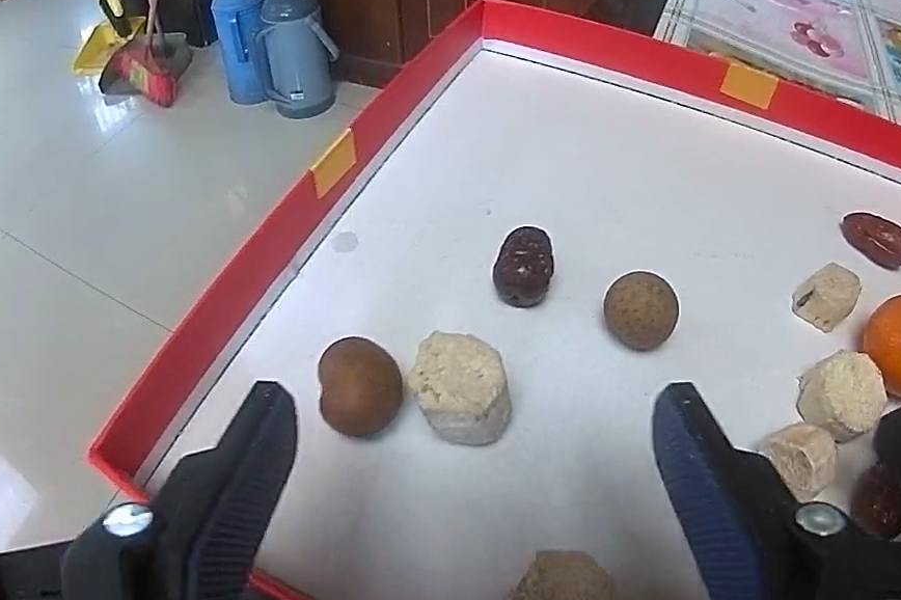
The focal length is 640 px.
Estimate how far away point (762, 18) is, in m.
0.388
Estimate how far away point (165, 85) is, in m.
1.665
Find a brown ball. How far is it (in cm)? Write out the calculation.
Position in the image: (357, 371)
Opposite edges: (358, 337), (363, 436)
Span in the image = √((363 − 358)² + (436 − 337)²) = 99 px
True span ≈ 2.6 cm
Distance = focal length × true span / span in the image = 640 × 2.6 / 99 = 16.8 cm
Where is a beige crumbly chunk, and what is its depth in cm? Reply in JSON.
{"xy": [824, 300], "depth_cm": 19.2}
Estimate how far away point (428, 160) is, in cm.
24.9
